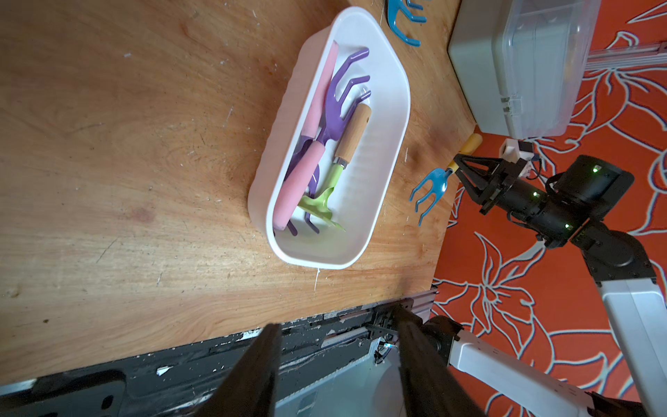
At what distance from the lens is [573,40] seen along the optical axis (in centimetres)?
38.6

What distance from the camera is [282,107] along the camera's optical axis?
23.2 centimetres

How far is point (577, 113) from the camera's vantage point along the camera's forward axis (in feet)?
2.083

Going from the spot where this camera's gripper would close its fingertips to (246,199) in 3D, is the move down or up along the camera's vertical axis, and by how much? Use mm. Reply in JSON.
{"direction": "up", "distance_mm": 53}

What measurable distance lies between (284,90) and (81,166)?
0.571 ft

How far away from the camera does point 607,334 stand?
54.2 cm

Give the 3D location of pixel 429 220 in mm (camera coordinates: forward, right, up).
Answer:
(622, 247, -45)

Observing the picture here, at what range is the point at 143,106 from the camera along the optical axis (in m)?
0.173

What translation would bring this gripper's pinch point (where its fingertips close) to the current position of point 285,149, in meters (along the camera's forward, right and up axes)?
(0.103, -0.043, 0.092)

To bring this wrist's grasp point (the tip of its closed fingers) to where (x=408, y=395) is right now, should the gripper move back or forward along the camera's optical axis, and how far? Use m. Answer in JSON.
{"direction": "back", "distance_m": 0.026}

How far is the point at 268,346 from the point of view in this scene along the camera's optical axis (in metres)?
0.082

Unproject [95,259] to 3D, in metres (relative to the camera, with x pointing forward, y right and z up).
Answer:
(0.171, -0.178, -0.039)

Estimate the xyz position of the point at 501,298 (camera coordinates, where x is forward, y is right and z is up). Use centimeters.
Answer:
(69.0, 48.8, -26.8)

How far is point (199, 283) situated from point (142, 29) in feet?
0.655

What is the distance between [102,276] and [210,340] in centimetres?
12.2

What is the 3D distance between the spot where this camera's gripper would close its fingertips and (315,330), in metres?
0.316

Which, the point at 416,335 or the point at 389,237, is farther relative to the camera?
the point at 389,237

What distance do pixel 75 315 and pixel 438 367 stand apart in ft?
0.803

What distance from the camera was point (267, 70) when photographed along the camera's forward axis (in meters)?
0.233

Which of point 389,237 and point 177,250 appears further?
point 389,237

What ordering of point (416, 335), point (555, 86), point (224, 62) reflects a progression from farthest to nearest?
point (555, 86)
point (224, 62)
point (416, 335)

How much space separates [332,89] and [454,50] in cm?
38.0

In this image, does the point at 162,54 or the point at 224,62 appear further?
the point at 224,62

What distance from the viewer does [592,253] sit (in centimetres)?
34.7

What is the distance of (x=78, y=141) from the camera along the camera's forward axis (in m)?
0.154

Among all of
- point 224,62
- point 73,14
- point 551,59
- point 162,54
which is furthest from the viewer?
point 551,59

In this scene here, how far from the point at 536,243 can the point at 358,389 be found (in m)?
0.598
